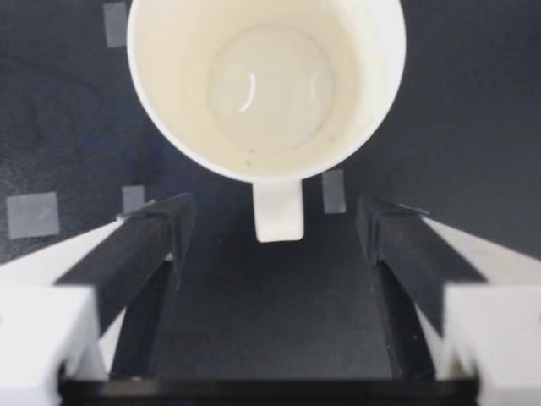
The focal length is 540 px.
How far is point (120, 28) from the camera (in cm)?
23.8
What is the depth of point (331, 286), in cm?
24.4
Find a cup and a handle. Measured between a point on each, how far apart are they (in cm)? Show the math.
Cup: pixel (267, 90), depth ≈ 23.8 cm
Handle: pixel (279, 211), depth ≈ 16.9 cm
Gap in the image plane ≈ 5.3 cm
Depth gap = 23.8 - 16.9 = 6.9 cm
Total distance = sqrt(gap in the image plane^2 + depth gap^2) = sqrt(5.3^2 + 6.9^2) = 8.7 cm
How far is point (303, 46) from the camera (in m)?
0.236
